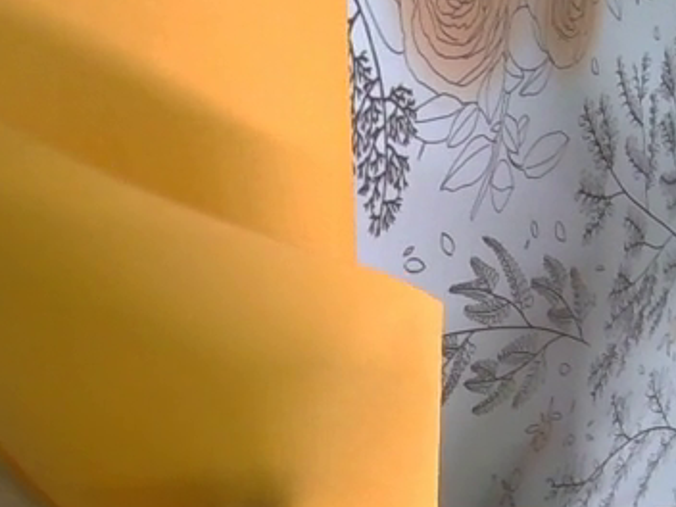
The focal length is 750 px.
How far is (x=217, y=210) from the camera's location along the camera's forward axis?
0.09 m

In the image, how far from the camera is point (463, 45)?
0.429 ft

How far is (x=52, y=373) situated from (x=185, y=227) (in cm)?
2.1

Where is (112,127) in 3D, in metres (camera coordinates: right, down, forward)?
(-0.024, -0.013, 0.076)

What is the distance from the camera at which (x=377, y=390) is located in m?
0.11

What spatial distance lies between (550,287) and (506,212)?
0.03 meters

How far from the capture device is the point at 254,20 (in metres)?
0.09

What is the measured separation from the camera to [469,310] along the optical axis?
0.483 ft

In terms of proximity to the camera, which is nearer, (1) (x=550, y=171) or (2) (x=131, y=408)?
(2) (x=131, y=408)

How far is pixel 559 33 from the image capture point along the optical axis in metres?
0.16

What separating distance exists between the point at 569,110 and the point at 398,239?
65 millimetres

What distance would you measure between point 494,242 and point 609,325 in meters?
0.07

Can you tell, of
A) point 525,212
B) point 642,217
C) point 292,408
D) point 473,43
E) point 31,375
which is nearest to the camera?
point 31,375

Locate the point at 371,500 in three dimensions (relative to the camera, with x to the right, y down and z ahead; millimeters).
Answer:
(5, 36, 110)

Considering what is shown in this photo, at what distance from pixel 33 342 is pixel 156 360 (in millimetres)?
14

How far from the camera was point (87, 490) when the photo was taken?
7.9cm

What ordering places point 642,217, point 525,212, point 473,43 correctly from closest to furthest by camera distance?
point 473,43, point 525,212, point 642,217

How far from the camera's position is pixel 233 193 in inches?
3.56

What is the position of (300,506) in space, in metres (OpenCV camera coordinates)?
(-0.005, 0.033, 0.097)

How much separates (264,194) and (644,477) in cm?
21.7

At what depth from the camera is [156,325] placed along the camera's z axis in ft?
0.26

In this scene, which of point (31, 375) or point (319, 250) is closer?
point (31, 375)

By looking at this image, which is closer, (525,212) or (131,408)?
(131,408)
